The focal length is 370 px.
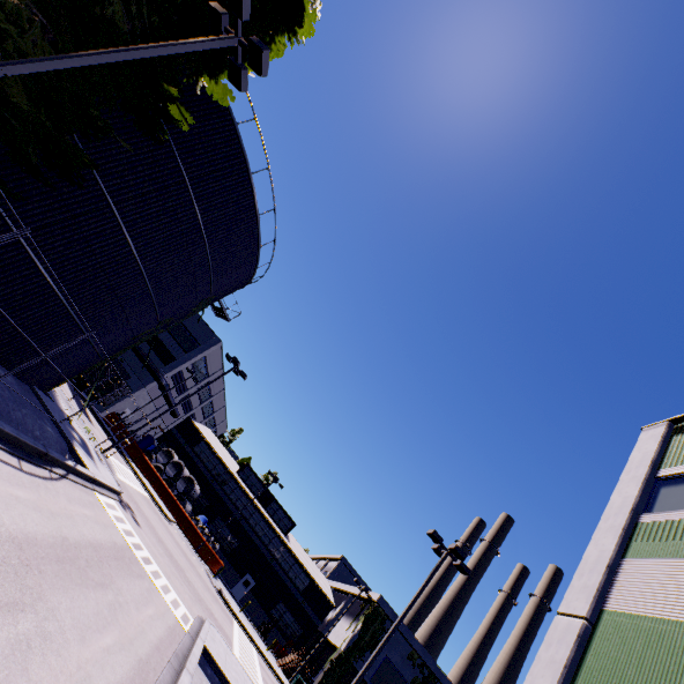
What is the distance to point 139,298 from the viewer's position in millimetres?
16835

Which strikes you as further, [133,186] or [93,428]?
[93,428]

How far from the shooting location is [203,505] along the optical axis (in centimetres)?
4616

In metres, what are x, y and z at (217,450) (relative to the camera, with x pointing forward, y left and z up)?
(51.62, 17.33, -14.99)

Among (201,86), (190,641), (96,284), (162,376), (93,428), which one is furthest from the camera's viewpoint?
(162,376)

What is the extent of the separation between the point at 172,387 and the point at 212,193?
31.9m

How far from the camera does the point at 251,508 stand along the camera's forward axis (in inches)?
1860

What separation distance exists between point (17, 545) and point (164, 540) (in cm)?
2016

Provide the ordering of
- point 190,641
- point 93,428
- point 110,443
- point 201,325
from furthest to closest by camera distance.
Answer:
1. point 201,325
2. point 110,443
3. point 93,428
4. point 190,641

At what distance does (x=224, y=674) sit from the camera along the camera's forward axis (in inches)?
530

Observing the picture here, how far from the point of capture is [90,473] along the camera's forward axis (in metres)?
15.1

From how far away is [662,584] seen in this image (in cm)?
815

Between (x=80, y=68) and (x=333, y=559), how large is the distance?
77737 mm

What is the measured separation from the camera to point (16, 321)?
44.6ft

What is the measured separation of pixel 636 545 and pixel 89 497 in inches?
691

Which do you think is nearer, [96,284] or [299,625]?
[96,284]

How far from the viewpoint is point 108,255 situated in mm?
14629

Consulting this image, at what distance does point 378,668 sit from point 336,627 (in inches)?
314

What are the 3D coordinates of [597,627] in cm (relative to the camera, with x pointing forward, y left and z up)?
(850, -585, -654)

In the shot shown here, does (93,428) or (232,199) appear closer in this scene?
(232,199)

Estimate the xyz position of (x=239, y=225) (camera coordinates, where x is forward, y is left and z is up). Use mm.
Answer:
(18361, 5102, 5794)

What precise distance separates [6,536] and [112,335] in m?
12.4

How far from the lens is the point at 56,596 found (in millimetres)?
6906
